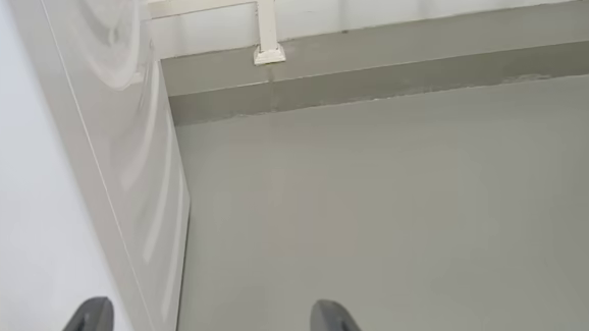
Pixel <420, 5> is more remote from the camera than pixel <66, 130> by 98 cm.
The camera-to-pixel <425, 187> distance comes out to 85 cm.
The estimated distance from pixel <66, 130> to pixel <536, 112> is 92 cm.
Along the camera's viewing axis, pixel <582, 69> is 116 cm out.
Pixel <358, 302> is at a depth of 65 cm.
